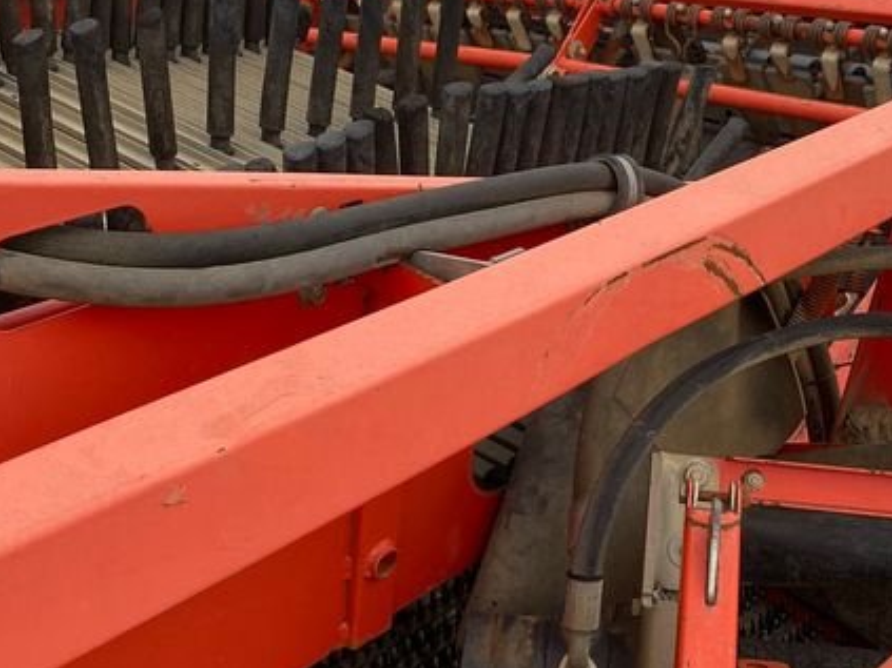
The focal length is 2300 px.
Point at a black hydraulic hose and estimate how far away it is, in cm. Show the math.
Location: (330, 222)
Opposite edges: (7, 247), (671, 178)
Size in the image = √((671 - 7)² + (247 - 178)²) = 668 px
Actual size ≈ 75.0 cm
Distance from the camera = focal length · actual size / size in the image = 2300 · 75.0 / 668 = 258.2 cm
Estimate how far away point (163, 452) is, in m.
1.995
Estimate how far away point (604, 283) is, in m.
2.414
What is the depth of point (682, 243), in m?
2.530
